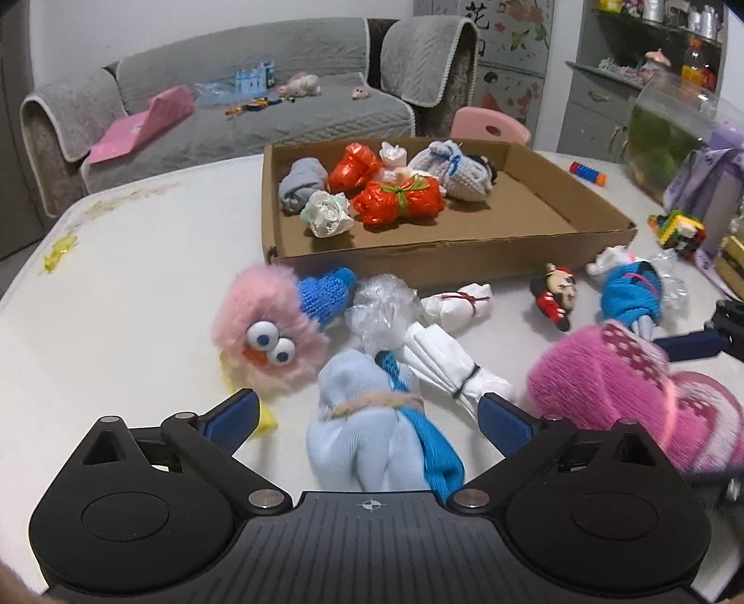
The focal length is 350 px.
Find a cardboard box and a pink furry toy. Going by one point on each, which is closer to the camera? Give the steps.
Cardboard box: at (538, 217), depth ≈ 33.7 cm
Pink furry toy: at (269, 321), depth ≈ 16.7 cm
Compare the depths: 16.7 < 33.7
Answer: pink furry toy
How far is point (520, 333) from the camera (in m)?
0.222
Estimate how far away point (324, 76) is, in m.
1.248
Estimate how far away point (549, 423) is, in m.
0.096
